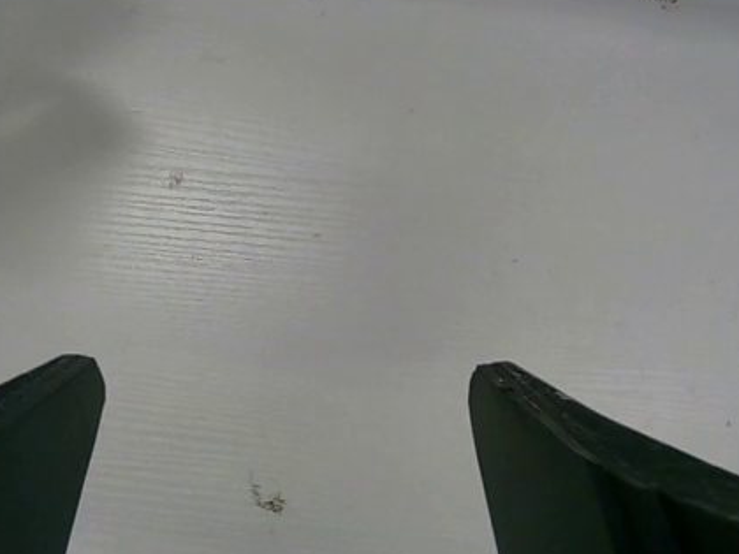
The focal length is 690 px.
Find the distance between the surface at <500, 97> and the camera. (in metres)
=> 0.379
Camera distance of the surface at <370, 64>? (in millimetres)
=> 369
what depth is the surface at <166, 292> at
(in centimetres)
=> 32.4
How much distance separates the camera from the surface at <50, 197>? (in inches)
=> 12.7
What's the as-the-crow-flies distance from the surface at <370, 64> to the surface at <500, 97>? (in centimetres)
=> 7.2
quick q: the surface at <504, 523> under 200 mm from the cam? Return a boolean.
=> true
